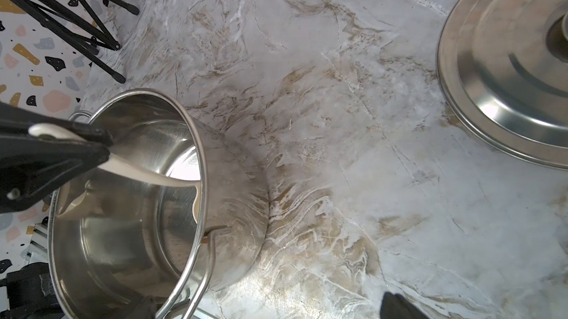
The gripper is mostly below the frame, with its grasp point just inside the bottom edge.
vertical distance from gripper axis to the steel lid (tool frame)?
up 4.9 cm

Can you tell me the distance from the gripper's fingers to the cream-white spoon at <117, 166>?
15.5 cm

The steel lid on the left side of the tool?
no

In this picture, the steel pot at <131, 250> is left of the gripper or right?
left

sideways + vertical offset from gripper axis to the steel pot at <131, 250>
left 23.8 cm, down 20.8 cm

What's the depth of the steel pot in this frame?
40.6 cm

